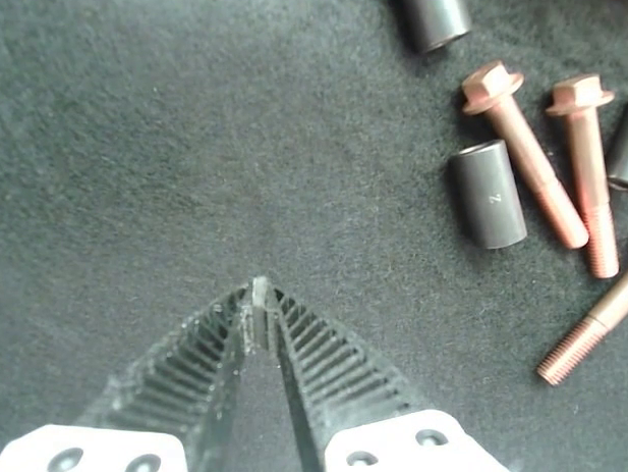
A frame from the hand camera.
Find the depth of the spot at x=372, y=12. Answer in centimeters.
14.6
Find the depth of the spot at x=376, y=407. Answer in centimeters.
8.4
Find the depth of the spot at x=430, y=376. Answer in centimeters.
16.9
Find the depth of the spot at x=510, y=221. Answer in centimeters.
15.0
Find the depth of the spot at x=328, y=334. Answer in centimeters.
10.5
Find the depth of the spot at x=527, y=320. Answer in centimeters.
17.2
